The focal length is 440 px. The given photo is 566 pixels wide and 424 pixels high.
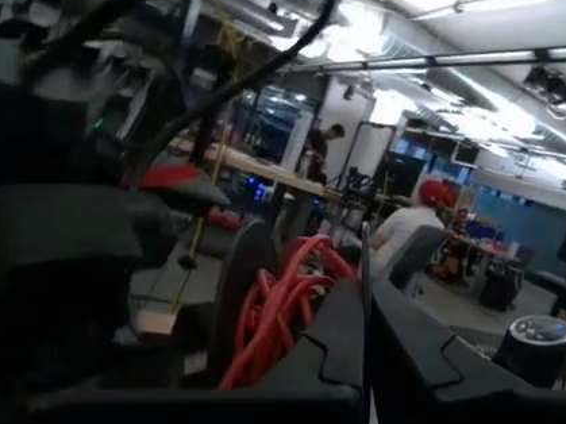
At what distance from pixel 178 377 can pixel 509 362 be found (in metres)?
0.895

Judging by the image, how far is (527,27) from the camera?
3.678 m

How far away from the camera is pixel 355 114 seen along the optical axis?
512.3 centimetres

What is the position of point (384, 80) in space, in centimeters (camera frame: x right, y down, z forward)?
(121.9, -156.9, 519.8)

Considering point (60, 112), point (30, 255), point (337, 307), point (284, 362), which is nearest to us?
point (284, 362)

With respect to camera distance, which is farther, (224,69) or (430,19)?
(430,19)

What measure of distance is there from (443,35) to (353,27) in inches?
37.58

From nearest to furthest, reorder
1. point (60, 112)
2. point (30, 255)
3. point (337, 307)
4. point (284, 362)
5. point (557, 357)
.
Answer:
point (284, 362), point (337, 307), point (30, 255), point (60, 112), point (557, 357)

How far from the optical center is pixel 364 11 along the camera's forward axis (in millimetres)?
4551

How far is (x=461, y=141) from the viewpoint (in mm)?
5150

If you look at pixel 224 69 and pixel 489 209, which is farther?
pixel 489 209

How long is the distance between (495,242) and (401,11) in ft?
9.051

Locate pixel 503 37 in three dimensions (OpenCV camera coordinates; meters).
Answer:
(2.070, -1.643, 3.979)

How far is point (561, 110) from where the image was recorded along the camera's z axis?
4.320m

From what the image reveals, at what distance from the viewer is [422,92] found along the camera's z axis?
5.132 m

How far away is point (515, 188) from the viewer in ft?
16.081

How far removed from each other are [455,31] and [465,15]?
30.5cm

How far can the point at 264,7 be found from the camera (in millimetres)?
4994

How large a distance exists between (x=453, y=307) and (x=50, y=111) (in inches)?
193.48

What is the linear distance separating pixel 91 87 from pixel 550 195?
217.49 inches

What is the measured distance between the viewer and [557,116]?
4.572m

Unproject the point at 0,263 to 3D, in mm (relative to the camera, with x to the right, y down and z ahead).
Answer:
(-94, 18, 155)

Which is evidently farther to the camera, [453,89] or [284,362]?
[453,89]
